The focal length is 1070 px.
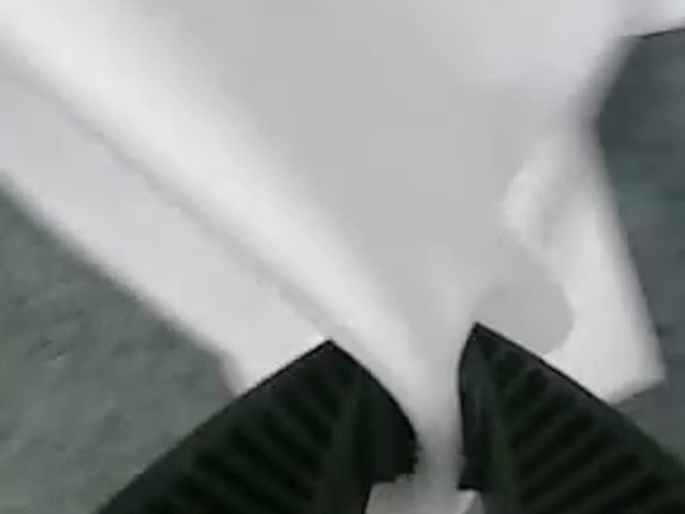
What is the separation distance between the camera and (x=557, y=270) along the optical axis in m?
0.270

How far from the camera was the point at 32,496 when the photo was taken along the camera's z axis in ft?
0.904

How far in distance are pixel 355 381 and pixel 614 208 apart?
0.169 metres

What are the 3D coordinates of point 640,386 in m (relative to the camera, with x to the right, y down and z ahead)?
(0.080, 0.036, 0.286)

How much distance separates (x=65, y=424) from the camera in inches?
10.72

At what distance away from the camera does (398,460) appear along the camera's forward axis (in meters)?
0.124

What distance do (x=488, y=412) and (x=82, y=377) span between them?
17.2 centimetres

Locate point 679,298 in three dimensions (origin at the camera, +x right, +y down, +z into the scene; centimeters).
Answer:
(9.0, 1.2, 28.1)

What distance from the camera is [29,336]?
0.267 metres

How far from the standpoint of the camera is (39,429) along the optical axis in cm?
27.2

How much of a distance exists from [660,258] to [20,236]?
15.8cm

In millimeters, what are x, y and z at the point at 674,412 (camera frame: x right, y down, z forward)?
(90, 43, 288)

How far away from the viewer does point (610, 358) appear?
282 millimetres

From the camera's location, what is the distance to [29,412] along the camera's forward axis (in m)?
0.271

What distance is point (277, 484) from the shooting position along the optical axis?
10.5cm
